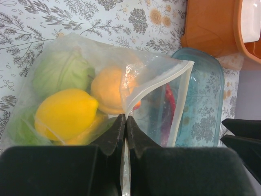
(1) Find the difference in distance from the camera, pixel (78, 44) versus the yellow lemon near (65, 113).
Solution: That's about 107 mm.
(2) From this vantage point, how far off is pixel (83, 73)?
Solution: 281 mm, roughly.
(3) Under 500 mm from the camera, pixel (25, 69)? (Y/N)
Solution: Y
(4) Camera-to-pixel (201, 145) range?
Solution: Close to 580 mm.
